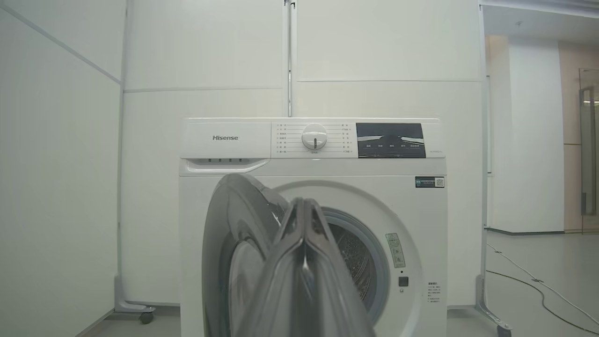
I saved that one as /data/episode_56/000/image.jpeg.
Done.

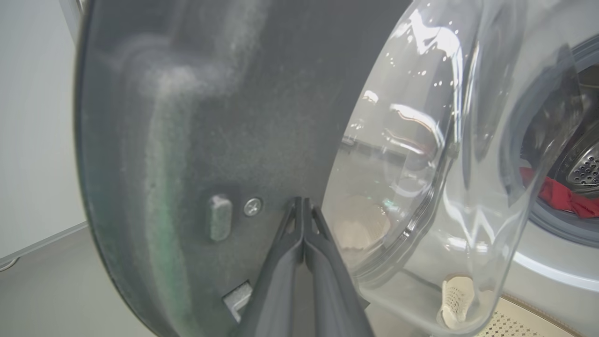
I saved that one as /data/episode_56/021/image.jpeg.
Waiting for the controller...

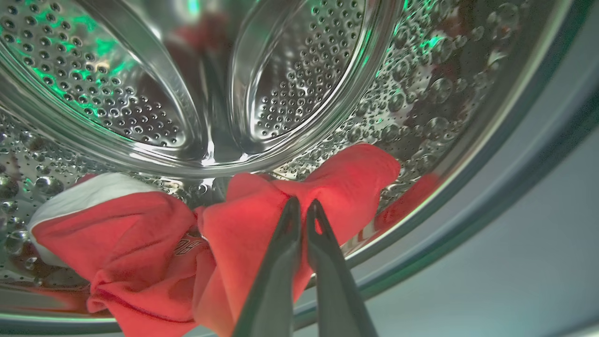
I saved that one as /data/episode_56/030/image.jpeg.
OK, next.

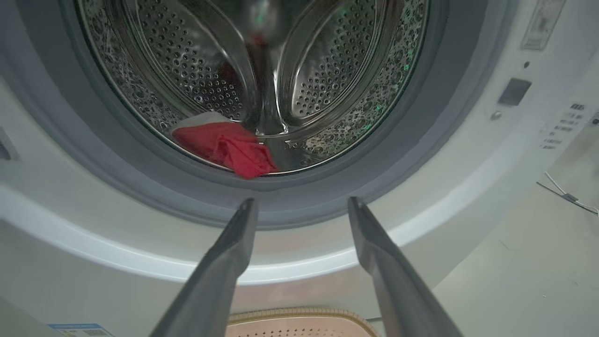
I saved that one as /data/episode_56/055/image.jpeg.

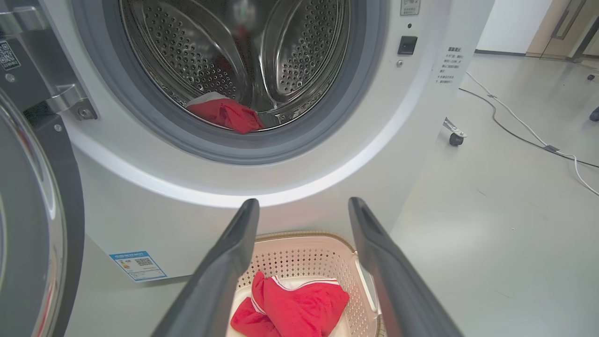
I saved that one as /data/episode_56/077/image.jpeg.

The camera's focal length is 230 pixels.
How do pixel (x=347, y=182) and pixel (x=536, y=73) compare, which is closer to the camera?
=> pixel (x=347, y=182)
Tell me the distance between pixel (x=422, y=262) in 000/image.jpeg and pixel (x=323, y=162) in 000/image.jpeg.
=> 0.277 m
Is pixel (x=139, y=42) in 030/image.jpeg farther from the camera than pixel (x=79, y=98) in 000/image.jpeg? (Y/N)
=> N
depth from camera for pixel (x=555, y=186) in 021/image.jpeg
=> 0.375 m
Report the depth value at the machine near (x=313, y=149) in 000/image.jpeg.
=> 0.455 m
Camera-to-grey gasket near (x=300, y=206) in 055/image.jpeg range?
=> 0.218 m
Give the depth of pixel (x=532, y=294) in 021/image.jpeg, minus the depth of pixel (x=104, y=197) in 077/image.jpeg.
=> 0.088 m
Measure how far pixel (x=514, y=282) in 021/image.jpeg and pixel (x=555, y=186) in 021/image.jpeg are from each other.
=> 0.182 m
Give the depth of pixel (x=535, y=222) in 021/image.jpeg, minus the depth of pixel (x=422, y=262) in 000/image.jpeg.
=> -0.091 m
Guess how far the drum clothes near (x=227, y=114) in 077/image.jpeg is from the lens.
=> 0.354 m
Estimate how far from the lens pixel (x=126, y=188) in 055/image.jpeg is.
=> 0.173 m
